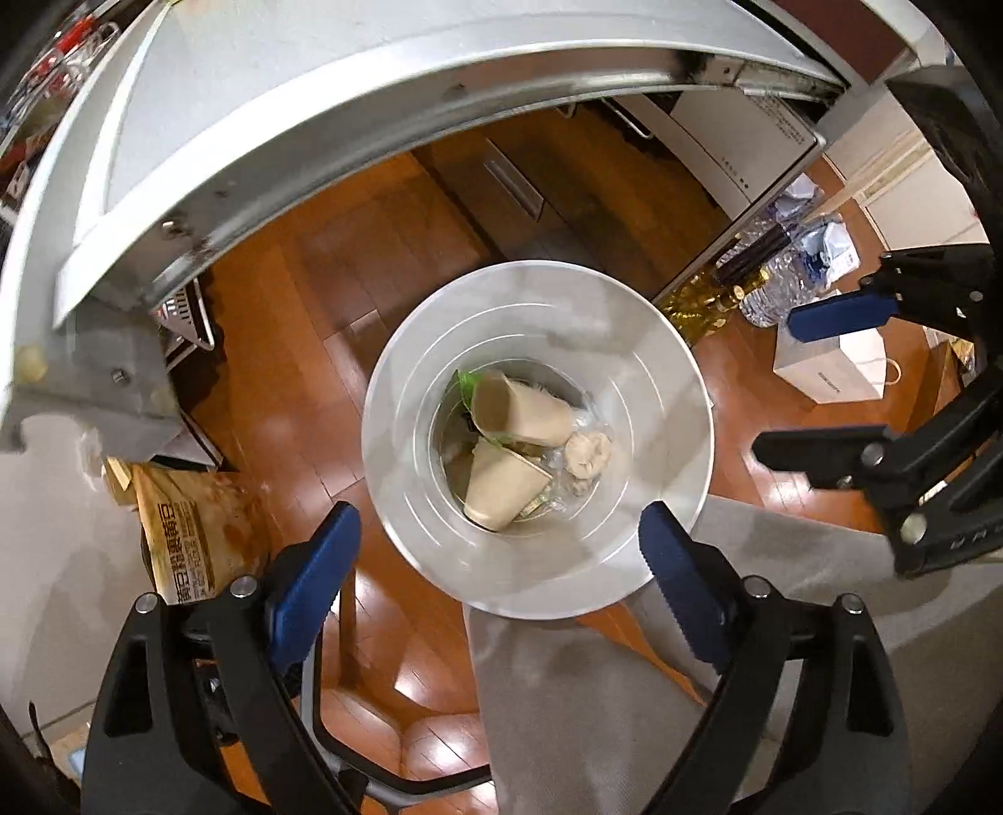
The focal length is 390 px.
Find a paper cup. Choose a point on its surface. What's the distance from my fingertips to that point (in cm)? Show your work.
Where the fingertips would meet: pixel (497, 510), depth ≈ 13.1 cm
Paper cup: pixel (517, 411), depth ≈ 38.1 cm
Forward = object depth - fingertip depth = 38.1 - 13.1 = 25.0 cm
Right of the fingertips ≈ 2.0 cm
Down from the fingertips ≈ -3.3 cm
Distance = sqrt(forward^2 + right^2 + down^2) = sqrt(25.0^2 + 2.0^2 + (-3.3)^2) = 25.3 cm
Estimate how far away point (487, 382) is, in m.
0.386
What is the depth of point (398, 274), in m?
0.813
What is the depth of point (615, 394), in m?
0.398
